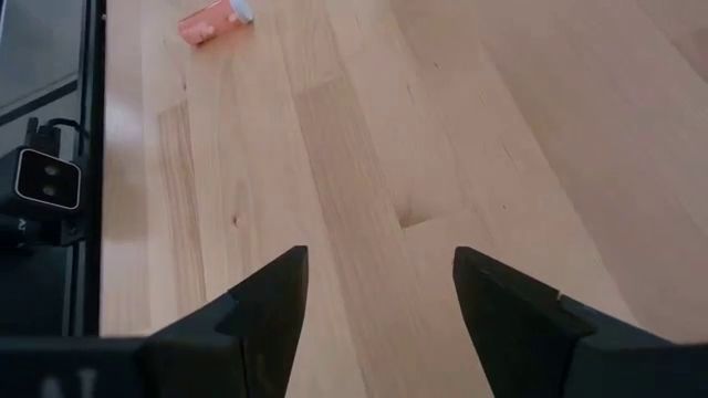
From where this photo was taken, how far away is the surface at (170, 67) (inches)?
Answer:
About 13.1 inches.
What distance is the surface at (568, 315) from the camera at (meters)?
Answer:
It's about 0.065 meters away.
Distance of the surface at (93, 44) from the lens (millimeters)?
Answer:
It's roughly 377 millimeters from the lens.
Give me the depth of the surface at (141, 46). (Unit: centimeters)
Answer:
Its depth is about 35.7 centimeters.
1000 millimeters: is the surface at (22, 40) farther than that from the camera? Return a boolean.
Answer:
true
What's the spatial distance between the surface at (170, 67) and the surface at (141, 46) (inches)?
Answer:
Roughly 2.3 inches.
